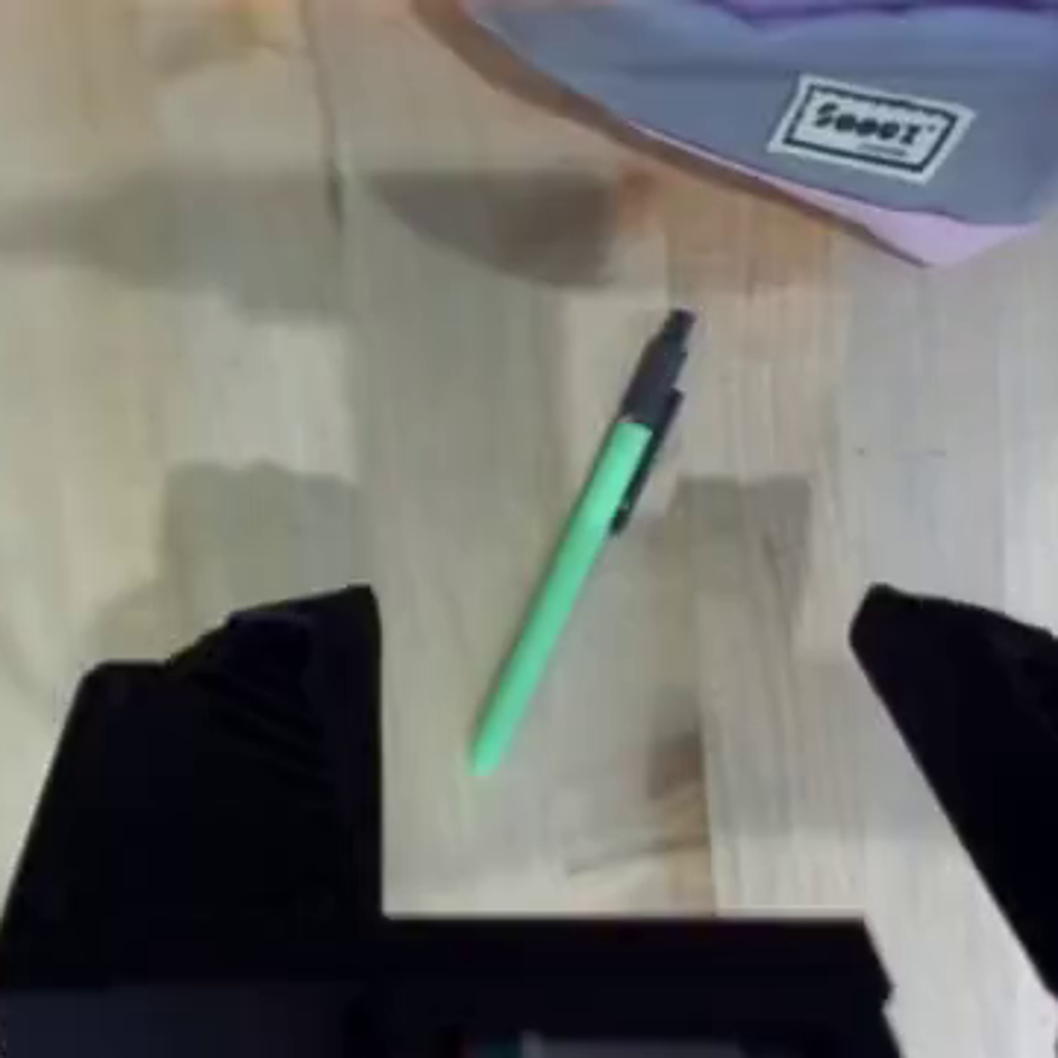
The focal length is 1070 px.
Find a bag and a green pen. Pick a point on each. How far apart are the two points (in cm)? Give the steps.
Bag: pixel (824, 104), depth ≈ 24.3 cm
Green pen: pixel (574, 559), depth ≈ 30.9 cm
Offset in the image plane ≈ 11.4 cm
Depth offset = 30.9 - 24.3 = 6.6 cm
Distance = √(offset in the image plane² + depth offset²) = √(11.4² + 6.6²) = 13.2 cm
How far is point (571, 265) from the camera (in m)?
0.303
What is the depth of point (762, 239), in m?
0.301
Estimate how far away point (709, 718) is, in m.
0.325
